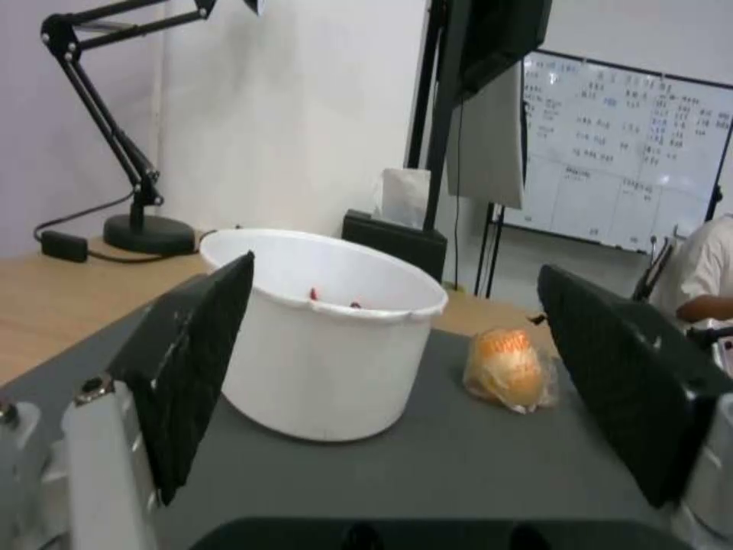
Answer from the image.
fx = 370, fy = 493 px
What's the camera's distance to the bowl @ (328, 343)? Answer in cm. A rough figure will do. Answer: 26 cm
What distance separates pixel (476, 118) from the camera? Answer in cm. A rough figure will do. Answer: 184 cm
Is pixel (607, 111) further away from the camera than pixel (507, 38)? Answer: yes
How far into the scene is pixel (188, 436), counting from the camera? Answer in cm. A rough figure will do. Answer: 9 cm
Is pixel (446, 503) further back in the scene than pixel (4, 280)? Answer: no
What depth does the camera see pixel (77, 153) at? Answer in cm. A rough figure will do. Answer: 79 cm
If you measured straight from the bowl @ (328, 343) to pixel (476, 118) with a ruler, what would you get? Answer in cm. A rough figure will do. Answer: 179 cm
